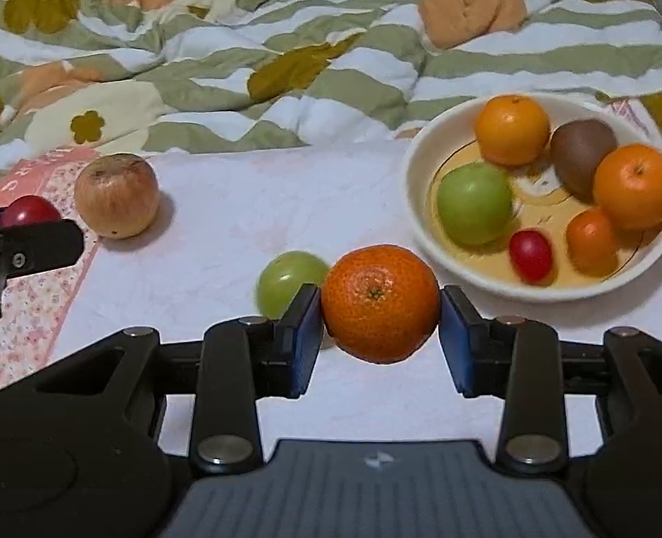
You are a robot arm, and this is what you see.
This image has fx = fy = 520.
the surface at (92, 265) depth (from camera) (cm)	40.4
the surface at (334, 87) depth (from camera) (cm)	71.5
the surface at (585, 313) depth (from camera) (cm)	30.3
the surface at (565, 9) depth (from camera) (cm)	81.8
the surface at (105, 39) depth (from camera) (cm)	97.5
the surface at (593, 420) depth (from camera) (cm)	25.0
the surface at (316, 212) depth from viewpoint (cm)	39.6
